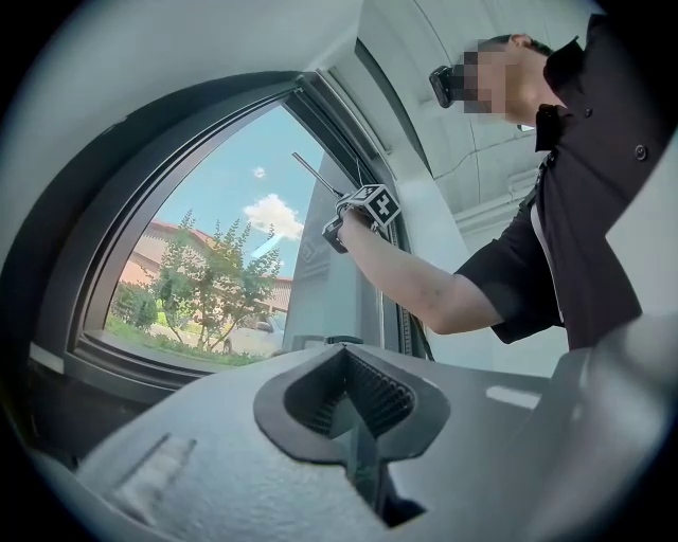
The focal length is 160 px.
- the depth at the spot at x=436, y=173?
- 137.5 cm.
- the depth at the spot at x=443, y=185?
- 151.7 cm.
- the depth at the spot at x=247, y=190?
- 29.1 cm.
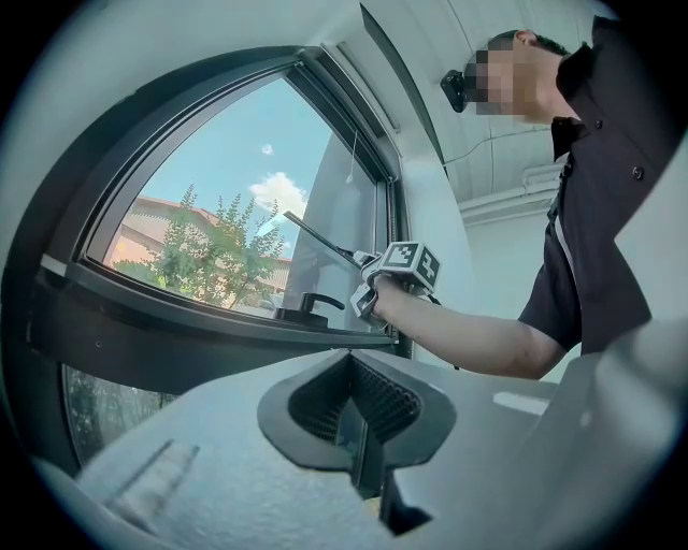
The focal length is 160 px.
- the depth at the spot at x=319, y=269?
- 46.1 cm.
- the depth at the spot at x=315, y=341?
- 24.4 cm.
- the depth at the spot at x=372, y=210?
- 74.5 cm.
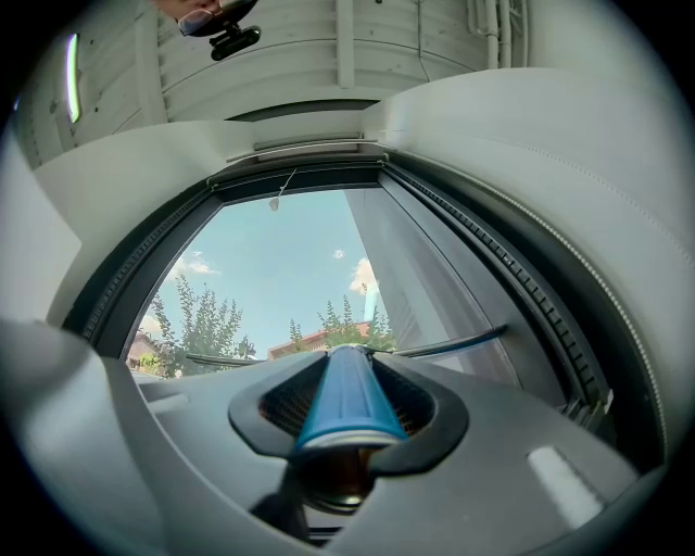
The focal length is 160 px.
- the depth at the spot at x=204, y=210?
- 43.9 cm.
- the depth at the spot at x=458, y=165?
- 28.7 cm.
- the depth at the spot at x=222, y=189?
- 48.1 cm.
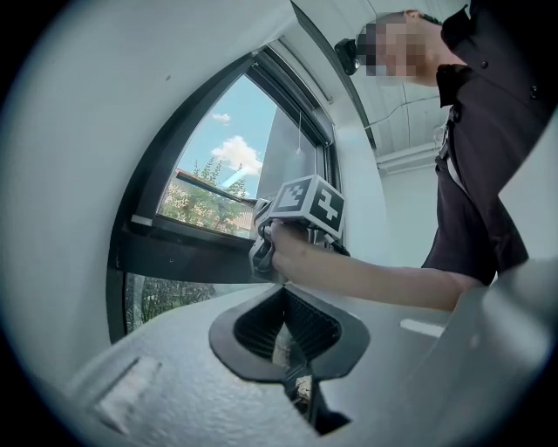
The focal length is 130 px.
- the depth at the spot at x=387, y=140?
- 151.9 cm.
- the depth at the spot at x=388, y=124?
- 130.2 cm.
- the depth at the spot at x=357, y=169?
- 69.6 cm.
